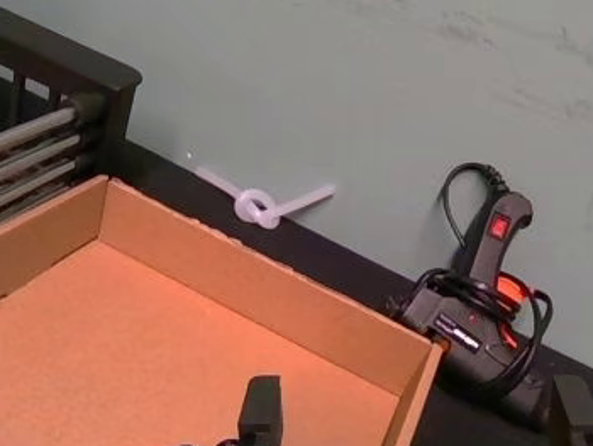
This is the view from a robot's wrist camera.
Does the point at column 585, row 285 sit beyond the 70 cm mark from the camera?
No.
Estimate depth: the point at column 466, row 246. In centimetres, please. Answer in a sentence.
I'd say 38.5 cm.
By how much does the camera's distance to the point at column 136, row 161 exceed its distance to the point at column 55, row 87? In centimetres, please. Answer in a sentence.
The gap is 10.6 cm.
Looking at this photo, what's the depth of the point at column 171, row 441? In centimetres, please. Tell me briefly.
Depth: 28.9 cm.
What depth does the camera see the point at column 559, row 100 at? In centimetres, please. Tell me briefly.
About 34.8 cm from the camera.
